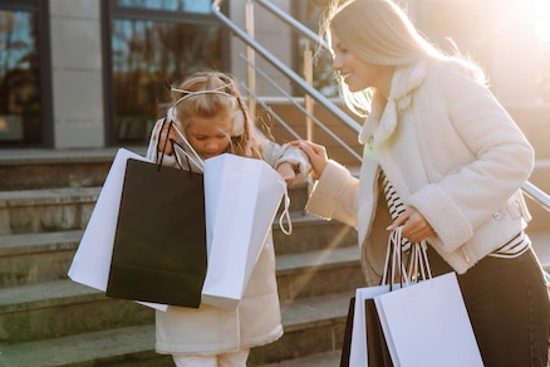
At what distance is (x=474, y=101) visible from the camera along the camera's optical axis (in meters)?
1.61

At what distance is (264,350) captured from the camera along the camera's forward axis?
279cm

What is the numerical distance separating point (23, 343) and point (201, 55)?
3840mm

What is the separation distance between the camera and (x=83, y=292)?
109 inches

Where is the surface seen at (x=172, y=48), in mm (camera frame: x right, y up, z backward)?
(-906, 1197, -5925)

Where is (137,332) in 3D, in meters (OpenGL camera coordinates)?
(-0.58, -0.63, -2.78)

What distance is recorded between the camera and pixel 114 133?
5.56 m

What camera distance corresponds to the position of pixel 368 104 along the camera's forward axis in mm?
2010

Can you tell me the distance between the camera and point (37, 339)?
269 centimetres

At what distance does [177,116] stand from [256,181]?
0.39m

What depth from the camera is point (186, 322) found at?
206 centimetres

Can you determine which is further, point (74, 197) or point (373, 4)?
point (74, 197)

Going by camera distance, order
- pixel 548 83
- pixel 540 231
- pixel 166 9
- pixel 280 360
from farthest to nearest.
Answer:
pixel 548 83, pixel 166 9, pixel 540 231, pixel 280 360

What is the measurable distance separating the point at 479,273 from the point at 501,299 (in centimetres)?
9

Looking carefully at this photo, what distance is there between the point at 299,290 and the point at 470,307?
1569mm

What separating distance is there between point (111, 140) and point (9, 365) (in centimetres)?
329

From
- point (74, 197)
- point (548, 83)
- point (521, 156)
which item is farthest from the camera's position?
point (548, 83)

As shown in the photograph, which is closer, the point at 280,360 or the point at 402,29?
the point at 402,29

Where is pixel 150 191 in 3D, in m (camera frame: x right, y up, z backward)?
(-0.36, -0.02, -1.90)

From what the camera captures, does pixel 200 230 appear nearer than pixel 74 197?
Yes

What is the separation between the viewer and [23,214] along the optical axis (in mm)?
3297

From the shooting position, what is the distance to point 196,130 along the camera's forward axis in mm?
2049

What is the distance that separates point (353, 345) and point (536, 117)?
5.90m
